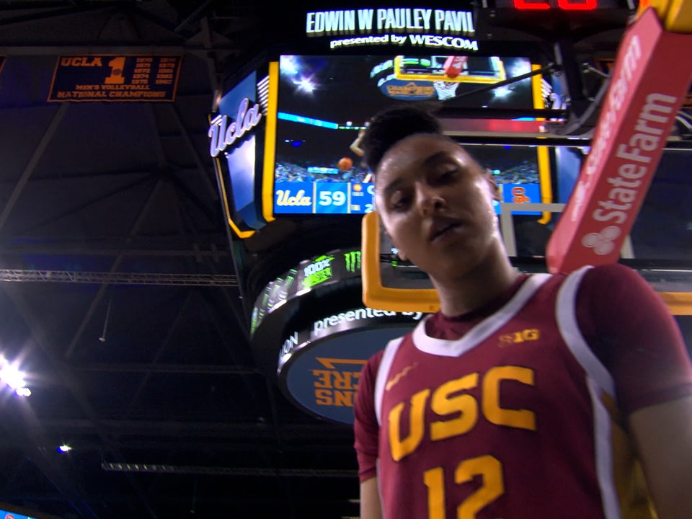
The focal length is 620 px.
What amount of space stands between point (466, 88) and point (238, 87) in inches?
100

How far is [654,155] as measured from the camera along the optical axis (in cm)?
299

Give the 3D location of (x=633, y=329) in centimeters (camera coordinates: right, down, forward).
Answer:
(57, 14, 122)

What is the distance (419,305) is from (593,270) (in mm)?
2289

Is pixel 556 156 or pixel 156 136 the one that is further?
pixel 156 136

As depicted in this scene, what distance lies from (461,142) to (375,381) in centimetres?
245

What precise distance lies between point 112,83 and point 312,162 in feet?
10.2

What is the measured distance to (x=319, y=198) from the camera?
6061mm

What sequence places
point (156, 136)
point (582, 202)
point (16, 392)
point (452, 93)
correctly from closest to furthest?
point (582, 202), point (452, 93), point (156, 136), point (16, 392)

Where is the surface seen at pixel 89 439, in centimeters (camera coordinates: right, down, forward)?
(-596, 419, 1480)

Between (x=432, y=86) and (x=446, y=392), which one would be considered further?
(x=432, y=86)

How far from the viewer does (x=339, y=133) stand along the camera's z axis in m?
6.53

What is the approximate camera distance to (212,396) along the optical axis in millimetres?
14287

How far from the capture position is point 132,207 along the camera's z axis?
416 inches

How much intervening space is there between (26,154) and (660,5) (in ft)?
30.6

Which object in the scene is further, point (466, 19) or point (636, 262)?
point (466, 19)

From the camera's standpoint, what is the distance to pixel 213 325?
41.4ft

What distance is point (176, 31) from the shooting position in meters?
7.68

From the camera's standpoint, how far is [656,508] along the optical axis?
112 centimetres

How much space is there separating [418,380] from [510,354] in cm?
26

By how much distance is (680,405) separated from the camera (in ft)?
3.74

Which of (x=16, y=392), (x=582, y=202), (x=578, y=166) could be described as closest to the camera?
(x=582, y=202)

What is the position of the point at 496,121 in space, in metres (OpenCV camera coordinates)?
(1.03, -0.95, 4.25)
